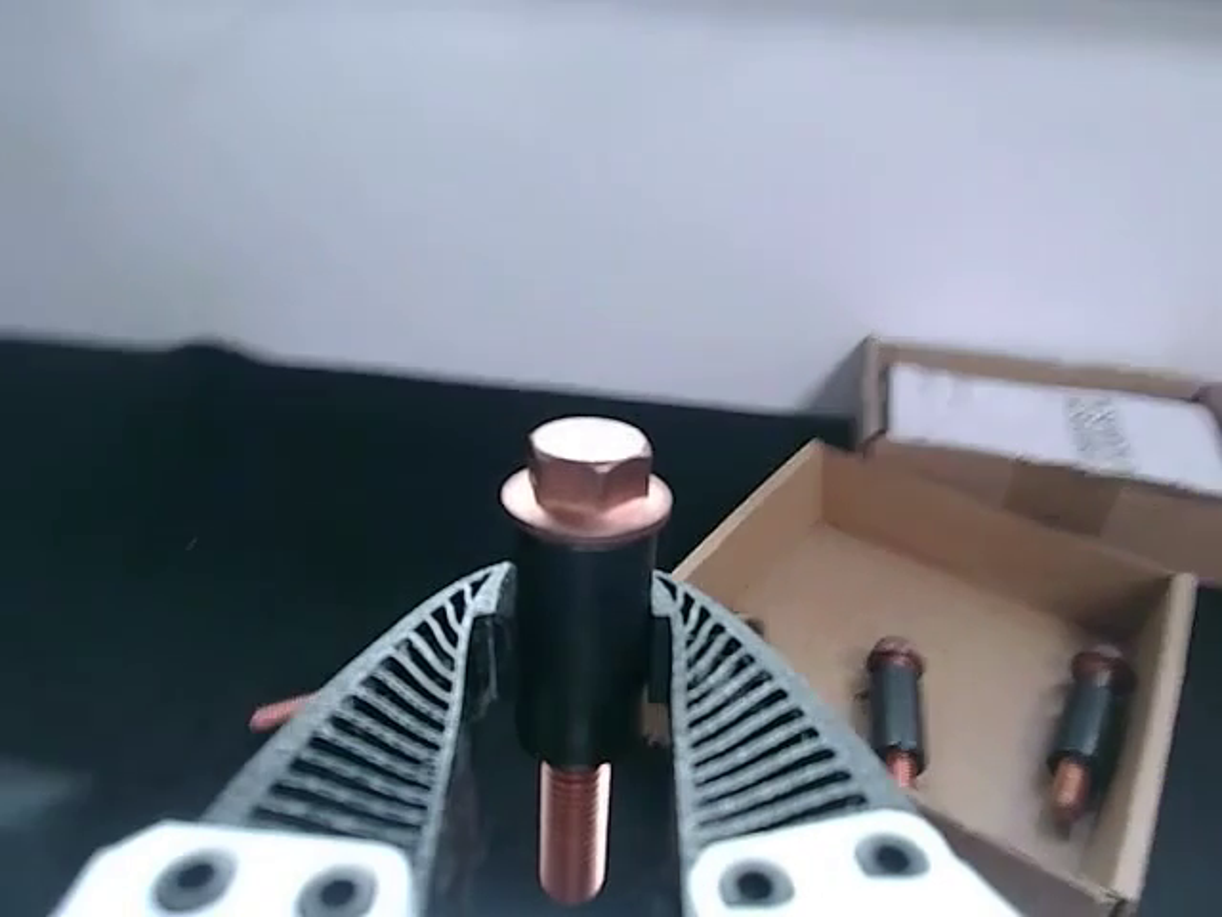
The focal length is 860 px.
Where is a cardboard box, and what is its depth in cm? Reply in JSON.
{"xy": [846, 553], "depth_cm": 38.4}
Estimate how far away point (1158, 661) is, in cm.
28.7
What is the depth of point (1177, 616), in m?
0.303
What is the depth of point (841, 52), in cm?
39.9
